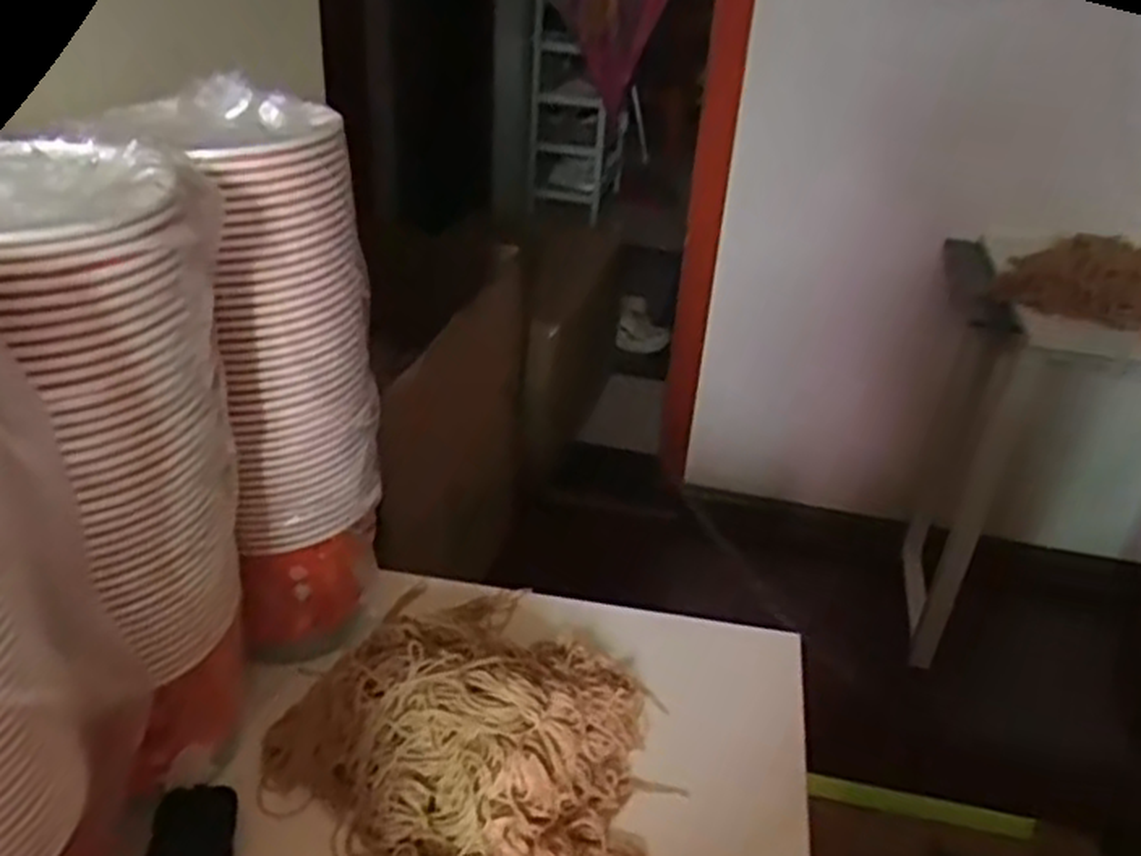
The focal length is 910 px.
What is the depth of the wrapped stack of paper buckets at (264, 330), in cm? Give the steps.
Opposite edges: (179, 92), (338, 641)
Physical size ≈ 43.1 cm
Apparent size = sqrt((338 - 179)^2 + (641 - 92)^2) = 572 px
Distance = focal length * physical size / apparent size = 910 * 43.1 / 572 = 68.6 cm
